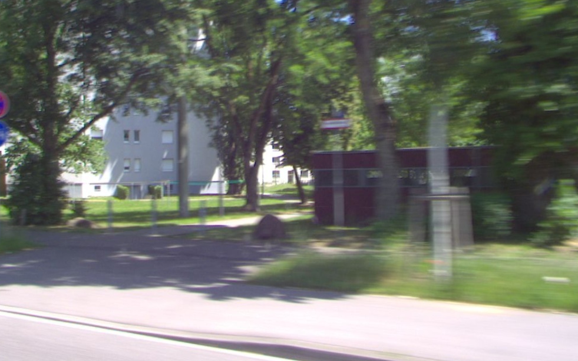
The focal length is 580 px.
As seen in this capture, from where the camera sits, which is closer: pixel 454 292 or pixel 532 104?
pixel 454 292

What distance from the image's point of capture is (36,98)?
64.2 ft

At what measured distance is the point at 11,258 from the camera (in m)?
11.2

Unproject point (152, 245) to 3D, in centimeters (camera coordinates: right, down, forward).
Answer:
(-310, 142, 1284)

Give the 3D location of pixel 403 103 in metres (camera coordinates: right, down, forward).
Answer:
(4.29, -2.81, 22.55)

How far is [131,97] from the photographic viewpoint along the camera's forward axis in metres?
19.0

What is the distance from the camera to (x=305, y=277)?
8204 mm

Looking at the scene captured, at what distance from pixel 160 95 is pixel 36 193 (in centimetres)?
678

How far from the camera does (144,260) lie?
1065 centimetres

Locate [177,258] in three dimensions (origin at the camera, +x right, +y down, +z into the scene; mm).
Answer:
(-2150, 1432, 10905)

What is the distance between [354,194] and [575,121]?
266 inches

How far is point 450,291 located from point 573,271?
4.70 ft

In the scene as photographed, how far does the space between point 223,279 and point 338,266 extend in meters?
1.80

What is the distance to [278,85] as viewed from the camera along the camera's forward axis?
89.1 feet

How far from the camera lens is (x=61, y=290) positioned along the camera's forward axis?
804cm

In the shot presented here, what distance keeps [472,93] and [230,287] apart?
7.65 m

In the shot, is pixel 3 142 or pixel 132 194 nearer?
pixel 3 142

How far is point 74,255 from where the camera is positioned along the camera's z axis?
37.2 ft

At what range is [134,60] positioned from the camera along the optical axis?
58.8ft

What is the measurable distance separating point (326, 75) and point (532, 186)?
1535 centimetres

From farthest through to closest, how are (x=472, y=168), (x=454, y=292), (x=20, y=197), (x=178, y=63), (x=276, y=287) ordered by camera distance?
(x=178, y=63)
(x=20, y=197)
(x=472, y=168)
(x=276, y=287)
(x=454, y=292)

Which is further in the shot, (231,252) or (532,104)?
(532,104)

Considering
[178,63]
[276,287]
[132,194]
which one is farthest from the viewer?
[132,194]
